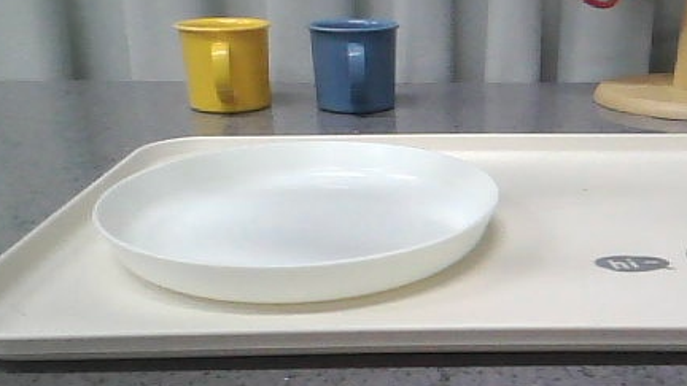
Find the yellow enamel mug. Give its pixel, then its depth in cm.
(226, 59), 60.2 cm
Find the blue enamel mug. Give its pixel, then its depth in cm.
(353, 67), 60.5 cm
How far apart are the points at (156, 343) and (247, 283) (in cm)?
4.2
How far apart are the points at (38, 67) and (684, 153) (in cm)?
62.5
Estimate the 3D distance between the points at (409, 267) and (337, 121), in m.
0.361
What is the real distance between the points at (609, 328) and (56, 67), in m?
0.715
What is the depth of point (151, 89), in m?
0.777
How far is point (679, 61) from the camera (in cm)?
66.1
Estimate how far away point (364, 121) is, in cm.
63.6
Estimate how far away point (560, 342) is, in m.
0.262
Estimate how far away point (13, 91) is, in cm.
77.5
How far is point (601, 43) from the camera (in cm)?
76.1
